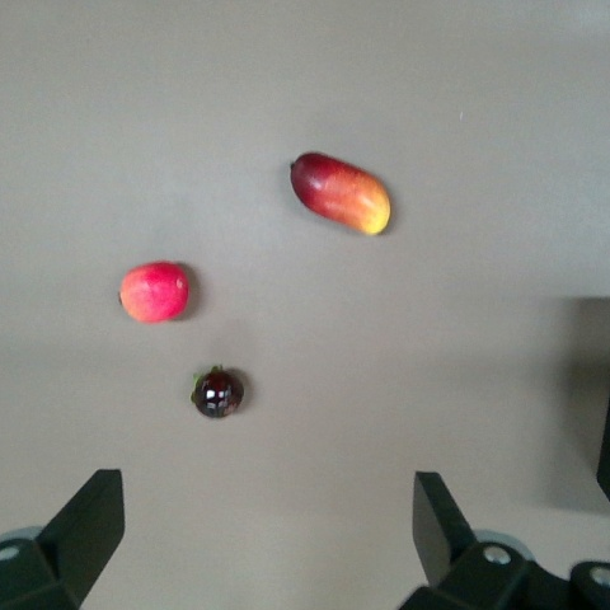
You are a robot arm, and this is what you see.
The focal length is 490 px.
lateral offset of the smooth red fruit at (336,189) from the gripper fingers? Measure in cm.
4.9 to the right

tell me up or down in the wrist image to point at the smooth red fruit at (336,189)
up

In the approach direction, what's the distance between the fingertips and the smooth red fruit at (336,189)? Measure in cm. Just the number.
37.2

